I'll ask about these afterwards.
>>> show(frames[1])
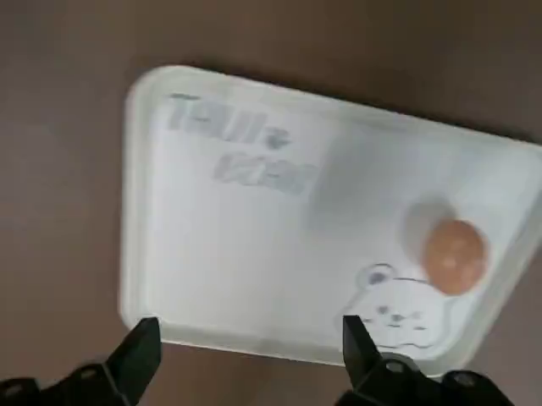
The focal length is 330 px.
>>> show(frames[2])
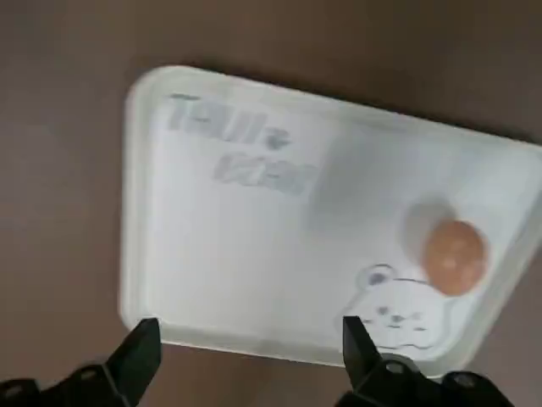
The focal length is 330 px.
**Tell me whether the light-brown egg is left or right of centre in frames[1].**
right

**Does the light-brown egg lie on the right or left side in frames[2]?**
right

